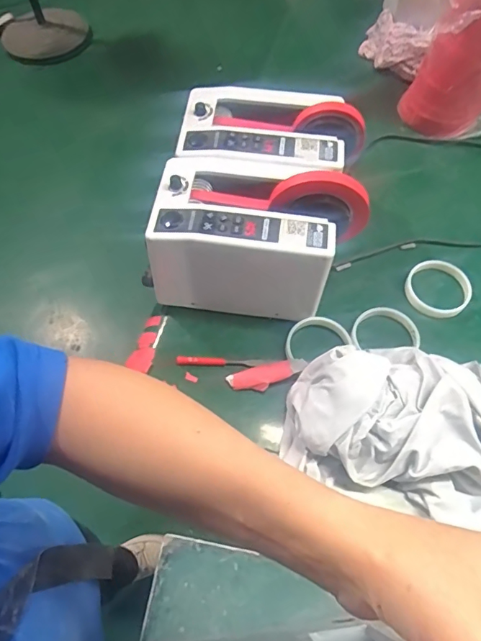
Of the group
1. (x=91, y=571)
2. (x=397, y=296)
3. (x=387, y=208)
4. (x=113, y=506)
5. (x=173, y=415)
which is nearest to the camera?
(x=173, y=415)

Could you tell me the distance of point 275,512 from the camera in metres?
0.207

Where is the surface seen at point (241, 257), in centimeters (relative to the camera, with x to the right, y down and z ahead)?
(0.1, -8.9, 65.7)

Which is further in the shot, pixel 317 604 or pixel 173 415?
pixel 317 604

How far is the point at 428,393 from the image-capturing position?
50.6 centimetres

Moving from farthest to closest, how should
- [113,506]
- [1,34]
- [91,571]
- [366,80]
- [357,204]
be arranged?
[1,34], [113,506], [366,80], [357,204], [91,571]

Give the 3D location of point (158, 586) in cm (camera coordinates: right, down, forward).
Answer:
(-8.5, 27.3, 47.9)

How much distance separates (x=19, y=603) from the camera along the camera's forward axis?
351mm

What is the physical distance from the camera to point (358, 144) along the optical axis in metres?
0.625

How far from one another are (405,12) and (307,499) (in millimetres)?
995

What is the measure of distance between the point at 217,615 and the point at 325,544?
0.350m

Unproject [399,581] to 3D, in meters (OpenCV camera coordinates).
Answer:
(0.059, 0.097, 0.175)

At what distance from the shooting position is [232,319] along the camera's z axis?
24.43 inches

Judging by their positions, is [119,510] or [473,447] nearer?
[473,447]

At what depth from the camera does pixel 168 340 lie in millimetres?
607

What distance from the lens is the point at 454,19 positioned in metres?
0.644

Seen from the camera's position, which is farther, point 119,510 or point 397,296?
point 119,510

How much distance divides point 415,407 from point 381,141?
49.6 cm

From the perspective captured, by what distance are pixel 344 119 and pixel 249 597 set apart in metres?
0.568

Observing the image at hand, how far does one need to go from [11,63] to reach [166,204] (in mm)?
1746

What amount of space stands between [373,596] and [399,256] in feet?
1.838

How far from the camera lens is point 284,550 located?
0.207 metres

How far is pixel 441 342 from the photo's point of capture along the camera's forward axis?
1.984 feet
